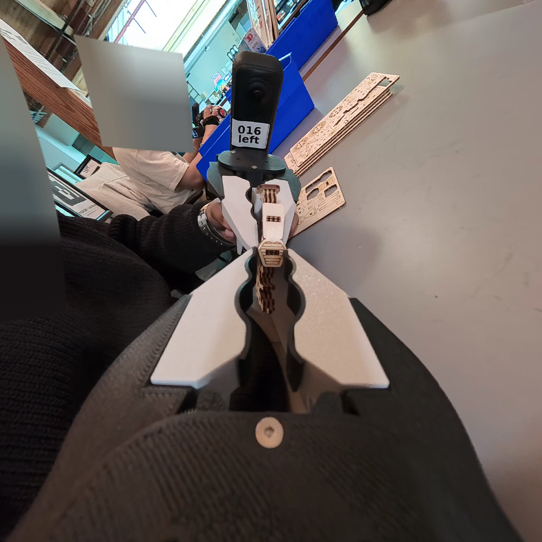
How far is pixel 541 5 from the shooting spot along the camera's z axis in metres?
0.216

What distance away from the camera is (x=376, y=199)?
0.228 metres

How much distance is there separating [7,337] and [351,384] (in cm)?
22.6

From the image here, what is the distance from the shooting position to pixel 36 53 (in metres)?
1.397

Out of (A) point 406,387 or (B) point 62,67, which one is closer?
(A) point 406,387

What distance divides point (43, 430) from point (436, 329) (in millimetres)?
251

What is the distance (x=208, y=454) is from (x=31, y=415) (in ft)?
0.591

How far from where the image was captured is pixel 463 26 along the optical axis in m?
0.286

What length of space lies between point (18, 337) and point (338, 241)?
0.872 ft

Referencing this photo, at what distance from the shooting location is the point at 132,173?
1.045 meters

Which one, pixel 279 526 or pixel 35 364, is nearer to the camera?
pixel 279 526

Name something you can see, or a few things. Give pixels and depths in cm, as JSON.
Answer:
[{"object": "blue bin", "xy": [297, 82], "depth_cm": 46.4}, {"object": "grey bench", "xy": [445, 233], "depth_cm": 16.5}, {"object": "cut-out wooden sheet", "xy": [321, 197], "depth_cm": 29.4}]

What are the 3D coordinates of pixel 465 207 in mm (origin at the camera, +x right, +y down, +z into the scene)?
(138, -45, 165)

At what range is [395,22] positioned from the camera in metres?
0.449

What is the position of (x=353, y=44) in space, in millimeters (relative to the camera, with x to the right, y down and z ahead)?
(198, -542, 557)

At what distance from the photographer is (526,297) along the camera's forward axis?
11.9 cm

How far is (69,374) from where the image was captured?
0.173 meters

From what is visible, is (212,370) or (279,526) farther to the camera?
(212,370)
